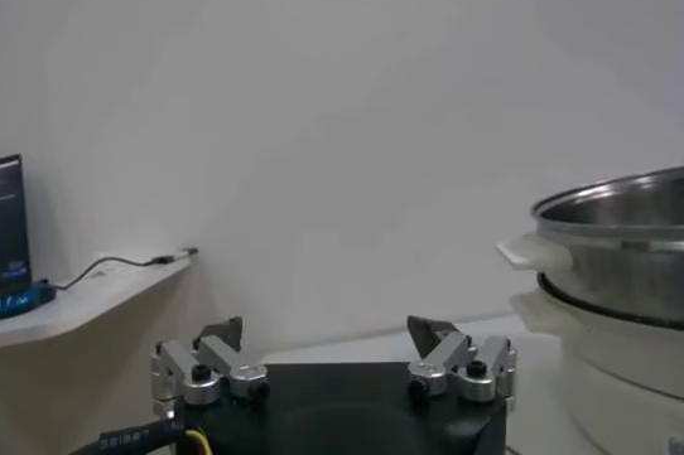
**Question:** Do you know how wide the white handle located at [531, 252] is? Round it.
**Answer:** Approximately 6 centimetres.

